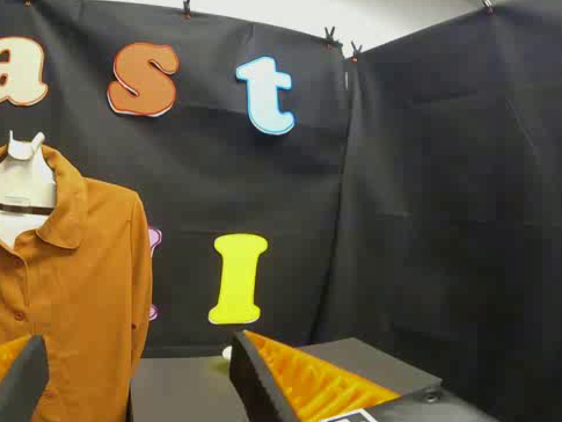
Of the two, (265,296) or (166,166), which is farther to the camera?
(265,296)

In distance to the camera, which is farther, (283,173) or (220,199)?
(283,173)

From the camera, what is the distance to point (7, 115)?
750mm

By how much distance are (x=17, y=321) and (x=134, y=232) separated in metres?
0.249

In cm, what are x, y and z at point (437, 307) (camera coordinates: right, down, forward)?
(48.4, 31.9, 101.9)

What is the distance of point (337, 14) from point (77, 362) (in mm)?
1612

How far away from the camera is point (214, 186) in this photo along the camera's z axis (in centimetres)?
105.5

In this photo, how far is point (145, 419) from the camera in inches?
17.75

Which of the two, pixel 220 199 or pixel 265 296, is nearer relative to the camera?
pixel 220 199

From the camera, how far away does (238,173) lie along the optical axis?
1.091m

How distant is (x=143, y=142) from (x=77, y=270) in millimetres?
561

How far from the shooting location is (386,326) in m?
1.133

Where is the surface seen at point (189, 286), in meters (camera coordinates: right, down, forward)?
(-0.243, 0.245, 1.017)

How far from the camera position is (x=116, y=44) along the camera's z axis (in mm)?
903

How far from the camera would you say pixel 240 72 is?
108.5 cm

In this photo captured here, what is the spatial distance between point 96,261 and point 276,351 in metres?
0.468

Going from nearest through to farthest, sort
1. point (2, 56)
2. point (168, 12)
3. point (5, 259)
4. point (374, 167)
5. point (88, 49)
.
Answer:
1. point (5, 259)
2. point (2, 56)
3. point (88, 49)
4. point (168, 12)
5. point (374, 167)

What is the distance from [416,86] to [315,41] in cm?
41.6

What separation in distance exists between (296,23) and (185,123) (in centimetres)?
66.8

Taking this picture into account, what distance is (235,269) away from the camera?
1.088 metres

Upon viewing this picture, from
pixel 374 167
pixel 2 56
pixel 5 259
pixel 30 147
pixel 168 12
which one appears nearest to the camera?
pixel 5 259

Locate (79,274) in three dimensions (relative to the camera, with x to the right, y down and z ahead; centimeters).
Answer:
(-29.3, 11.5, 50.2)

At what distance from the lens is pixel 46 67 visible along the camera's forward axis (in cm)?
80.4
